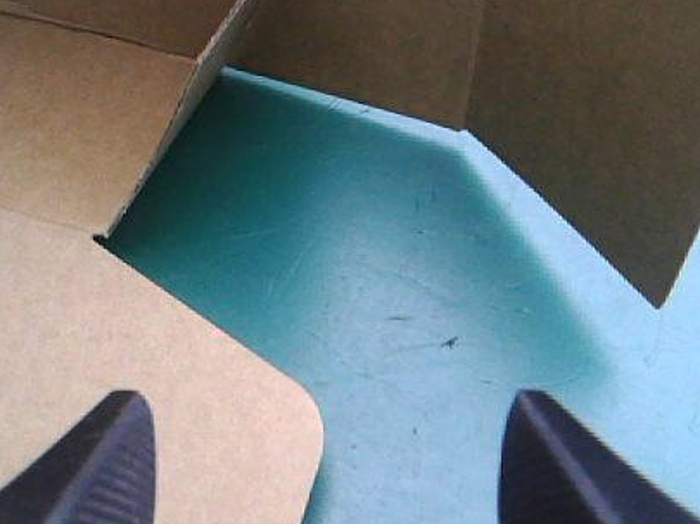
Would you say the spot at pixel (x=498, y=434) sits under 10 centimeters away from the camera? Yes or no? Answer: No.
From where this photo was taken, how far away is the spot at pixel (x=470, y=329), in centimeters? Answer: 28.6 centimeters.
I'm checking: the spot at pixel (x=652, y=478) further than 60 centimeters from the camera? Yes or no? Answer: No.
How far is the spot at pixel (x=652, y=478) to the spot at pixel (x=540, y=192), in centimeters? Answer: 9.7 centimeters.
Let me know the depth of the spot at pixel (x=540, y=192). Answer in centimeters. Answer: 29.6 centimeters.
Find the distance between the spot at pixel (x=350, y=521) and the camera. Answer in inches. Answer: 10.0 inches.
